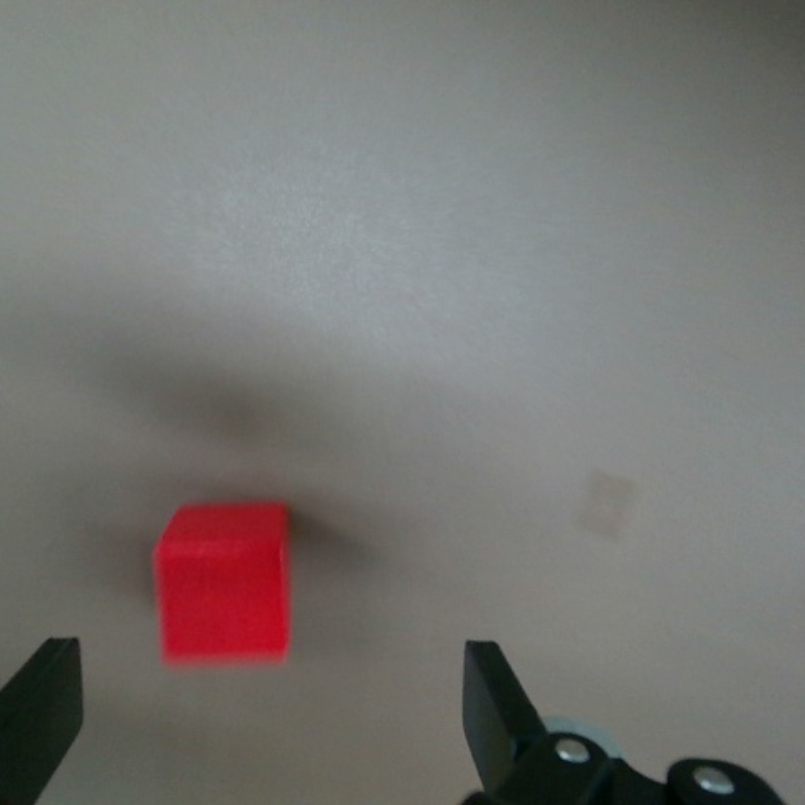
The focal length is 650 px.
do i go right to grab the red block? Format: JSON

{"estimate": false}

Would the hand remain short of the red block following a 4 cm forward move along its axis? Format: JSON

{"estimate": true}

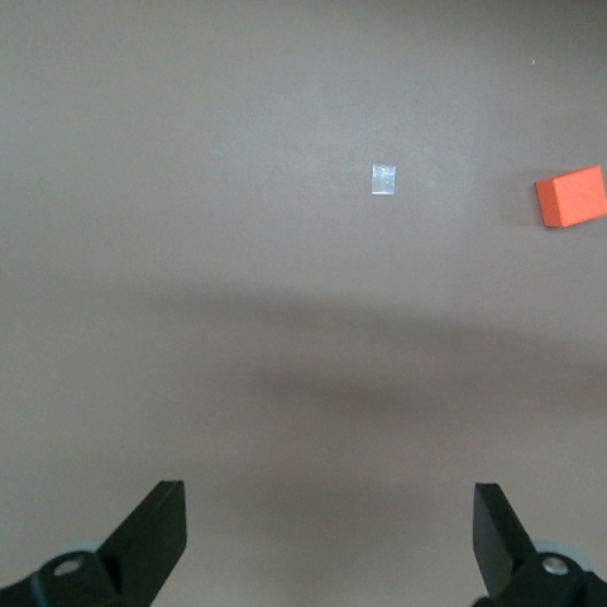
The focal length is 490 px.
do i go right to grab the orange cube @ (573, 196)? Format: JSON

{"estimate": true}

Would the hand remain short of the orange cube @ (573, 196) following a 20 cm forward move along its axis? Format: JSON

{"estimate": true}

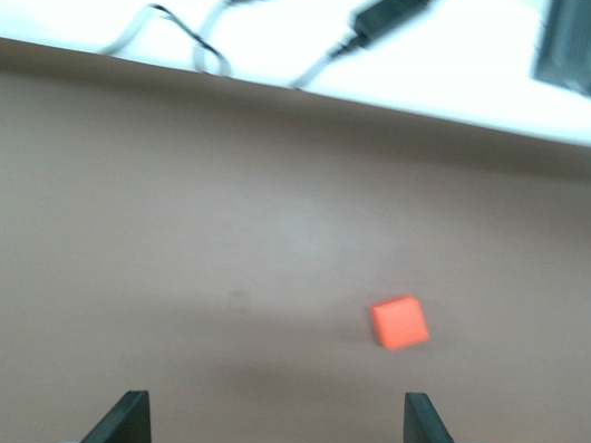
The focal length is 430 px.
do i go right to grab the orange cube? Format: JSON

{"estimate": true}

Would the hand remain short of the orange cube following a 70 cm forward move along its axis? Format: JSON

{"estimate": false}

